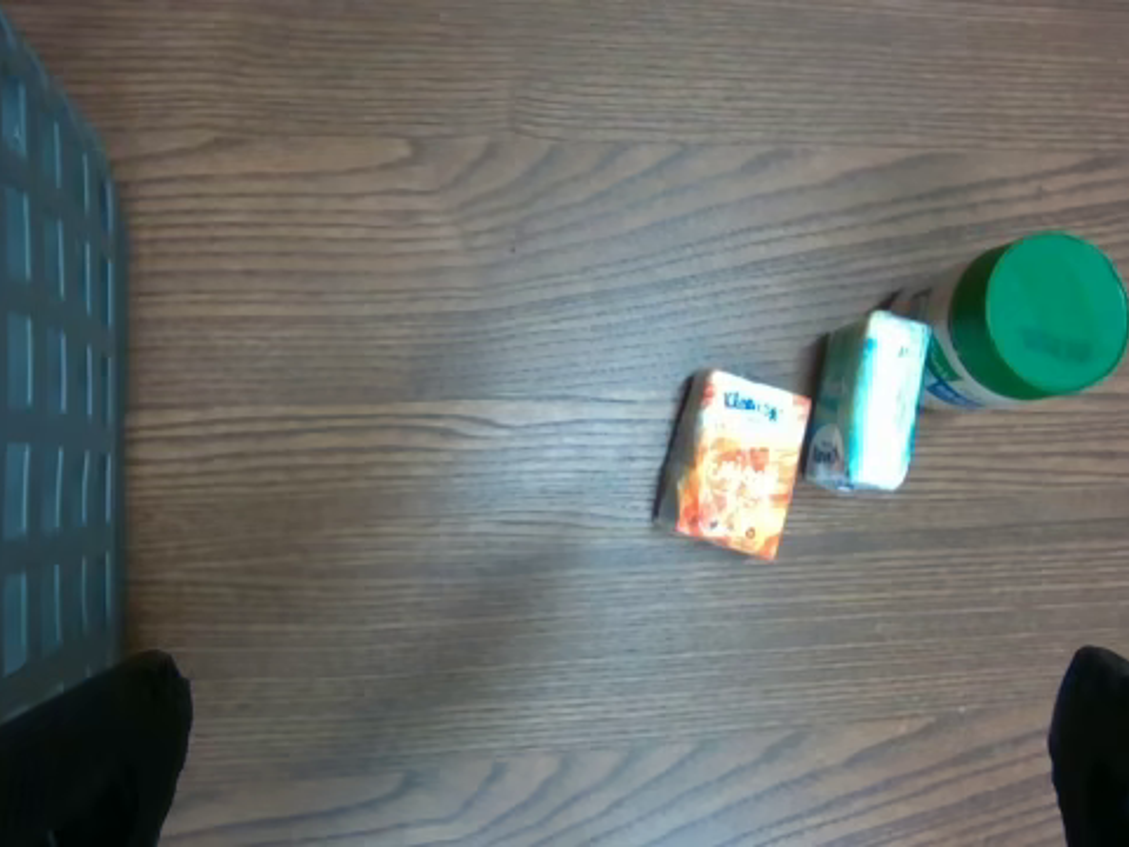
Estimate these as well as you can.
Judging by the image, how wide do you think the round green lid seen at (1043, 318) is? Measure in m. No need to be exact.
Close to 0.07 metres.

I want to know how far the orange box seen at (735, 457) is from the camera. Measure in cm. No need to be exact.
Roughly 33 centimetres.

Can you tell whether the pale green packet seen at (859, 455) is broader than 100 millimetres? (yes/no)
no

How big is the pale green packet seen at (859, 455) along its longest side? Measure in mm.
Around 77 millimetres, longest side.

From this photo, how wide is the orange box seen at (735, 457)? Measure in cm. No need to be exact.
6 centimetres

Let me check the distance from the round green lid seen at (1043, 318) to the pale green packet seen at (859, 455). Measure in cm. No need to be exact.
Around 9 centimetres, point to point.

